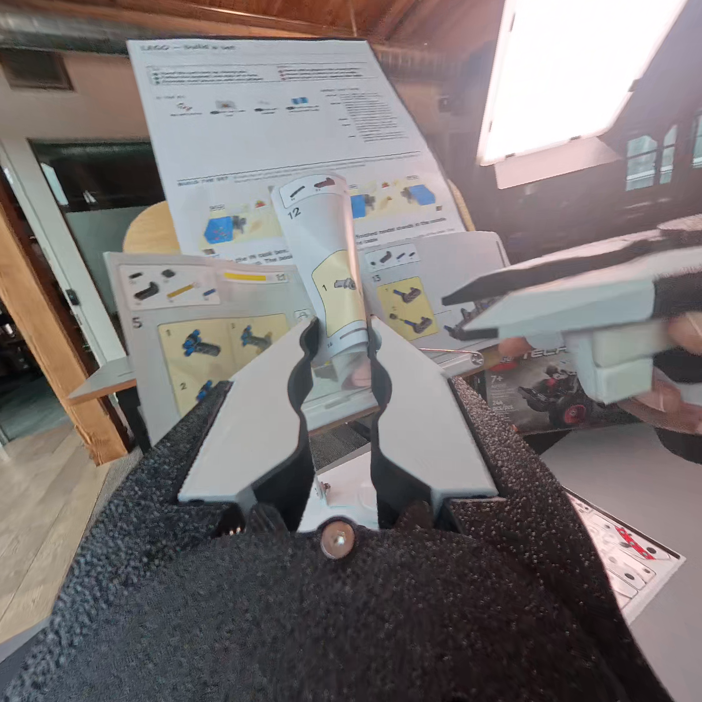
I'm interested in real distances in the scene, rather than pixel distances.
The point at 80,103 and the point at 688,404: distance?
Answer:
Approximately 4.04 meters.
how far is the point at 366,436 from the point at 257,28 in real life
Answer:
It comes to 3.77 meters.
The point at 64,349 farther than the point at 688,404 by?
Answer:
Close to 1.63 meters.
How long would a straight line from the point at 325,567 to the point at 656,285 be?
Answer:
0.14 meters
